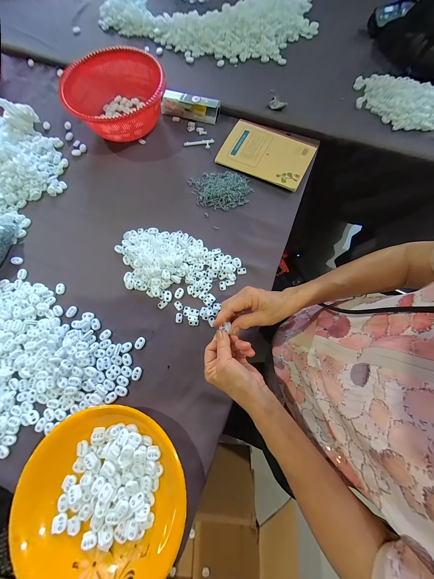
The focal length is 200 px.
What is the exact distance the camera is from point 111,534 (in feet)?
0.950

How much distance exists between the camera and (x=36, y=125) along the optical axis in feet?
1.772

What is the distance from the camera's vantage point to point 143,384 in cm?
35.6

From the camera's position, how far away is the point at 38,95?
603mm

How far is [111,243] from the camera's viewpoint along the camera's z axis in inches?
17.08

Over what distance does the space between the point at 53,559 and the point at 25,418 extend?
0.650 ft

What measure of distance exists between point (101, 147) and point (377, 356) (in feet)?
2.365

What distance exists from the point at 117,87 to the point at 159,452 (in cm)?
85.7

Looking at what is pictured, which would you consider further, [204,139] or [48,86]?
[48,86]

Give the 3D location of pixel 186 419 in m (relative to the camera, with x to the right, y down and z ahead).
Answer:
(-0.052, 0.219, 0.334)

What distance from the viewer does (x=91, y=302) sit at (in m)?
0.404

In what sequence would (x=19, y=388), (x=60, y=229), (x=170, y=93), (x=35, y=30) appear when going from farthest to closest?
(x=35, y=30), (x=170, y=93), (x=60, y=229), (x=19, y=388)

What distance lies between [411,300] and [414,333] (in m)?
0.037

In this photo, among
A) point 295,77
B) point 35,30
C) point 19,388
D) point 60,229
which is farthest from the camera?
point 35,30

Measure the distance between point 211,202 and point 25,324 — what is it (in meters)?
0.456

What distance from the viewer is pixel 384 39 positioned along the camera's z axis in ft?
1.779

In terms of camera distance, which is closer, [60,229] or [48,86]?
[60,229]

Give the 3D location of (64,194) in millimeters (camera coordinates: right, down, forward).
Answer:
(-368, -228, 477)

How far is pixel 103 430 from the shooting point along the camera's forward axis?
32.5 centimetres

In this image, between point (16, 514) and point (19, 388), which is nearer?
point (16, 514)

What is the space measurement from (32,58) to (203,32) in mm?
541

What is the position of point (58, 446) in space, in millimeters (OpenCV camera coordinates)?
(-243, 240, 303)

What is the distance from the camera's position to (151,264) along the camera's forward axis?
0.397m
